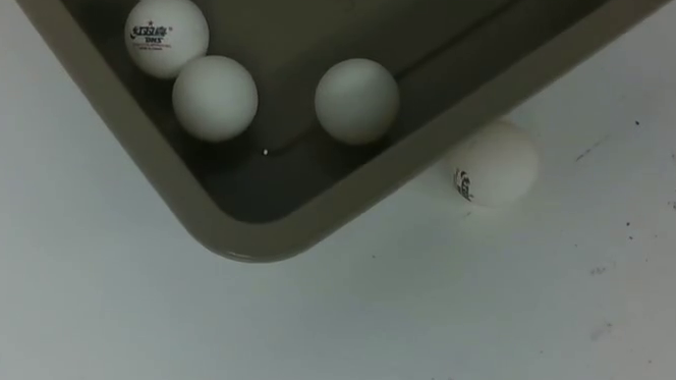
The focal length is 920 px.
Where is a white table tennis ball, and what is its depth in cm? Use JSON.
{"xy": [166, 34], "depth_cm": 42.6}
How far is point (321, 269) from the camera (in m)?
0.427
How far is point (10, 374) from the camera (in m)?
0.398
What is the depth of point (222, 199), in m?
0.434
